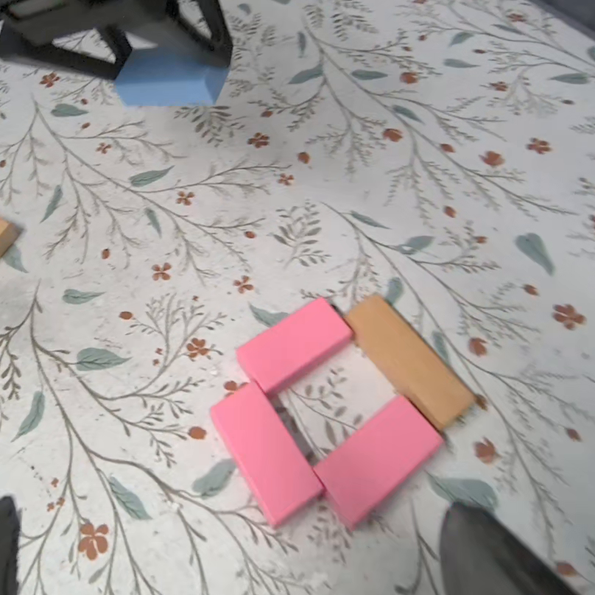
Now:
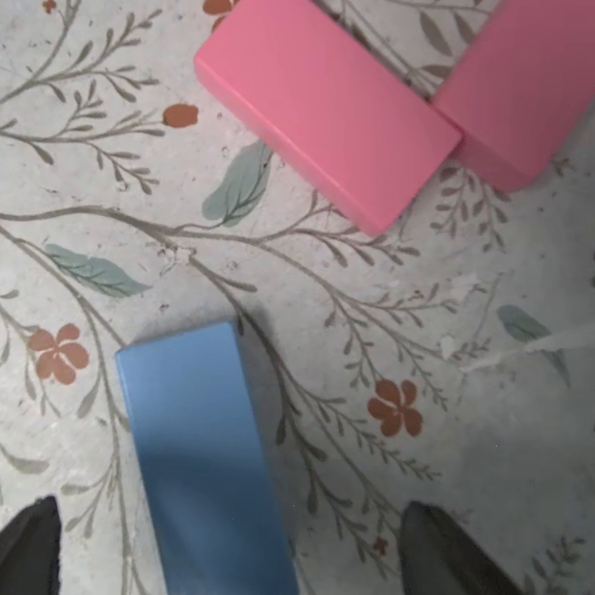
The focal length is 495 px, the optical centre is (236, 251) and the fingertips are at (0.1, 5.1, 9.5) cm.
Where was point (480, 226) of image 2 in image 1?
[334, 546]
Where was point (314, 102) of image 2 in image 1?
[257, 447]
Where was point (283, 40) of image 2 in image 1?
[253, 412]
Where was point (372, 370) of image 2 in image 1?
out of view
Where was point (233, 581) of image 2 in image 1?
out of view
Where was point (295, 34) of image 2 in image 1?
[258, 411]
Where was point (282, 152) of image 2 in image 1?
[238, 467]
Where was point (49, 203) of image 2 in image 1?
[120, 455]
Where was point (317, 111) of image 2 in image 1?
[257, 451]
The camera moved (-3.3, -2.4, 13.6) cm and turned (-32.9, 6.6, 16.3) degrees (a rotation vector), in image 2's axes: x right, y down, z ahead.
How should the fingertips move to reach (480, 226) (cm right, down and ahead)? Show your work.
In image 1: (334, 546)
Lens distortion: small
Corrected for the turn = (334, 546) rotated by (32.9, -6.6, -16.3) degrees = (296, 209)
Parallax in x = 296 - 480 = -184 px
Pixels from centre = 296 - 236 = 60 px
Depth = (focal length × move right - pixels from centre × move ahead) / parallax = (495 × (-3.3) - 60 × 13.6) / (-184) = (-1633.5 - 816) / (-184) = -2449.5 / (-184) = 13.3 cm
Right of the camera = (x - centre x) × depth / focal length = (480 - 236) × 13.3 / 495 = 6.6 cm
Down from the camera = (y - centre y) × depth / focal length = (226 - 251) × 13.3 / 495 = -0.7 cm
Offset = (right, down, depth) - fingertips = (6.6, -0.7, 13.3) - (0.1, 5.1, 9.5) = (6.5, -5.8, 3.8) cm
If I closed now, would that point be between the fingertips? no
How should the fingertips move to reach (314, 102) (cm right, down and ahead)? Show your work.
In image 1: (257, 447)
Lens distortion: small
Corrected for the turn = (257, 447) rotated by (32.9, -6.6, -16.3) degrees = (211, 151)
Parallax in x = 211 - 314 = -103 px
Pixels from centre = 211 - 236 = -25 px
Depth = (focal length × move right - pixels from centre × move ahead) / parallax = (495 × (-3.3) - (-25) × 13.6) / (-103) = (-1633.5 - (-340)) / (-103) = -1293.5 / (-103) = 12.6 cm
Right of the camera ≈ 2.0 cm
Down from the camera ≈ -3.5 cm
Offset = (right, down, depth) - fingertips = (2.0, -3.5, 12.6) - (0.1, 5.1, 9.5) = (1.9, -8.6, 3.1) cm
If I closed now, would that point be between the fingertips? no
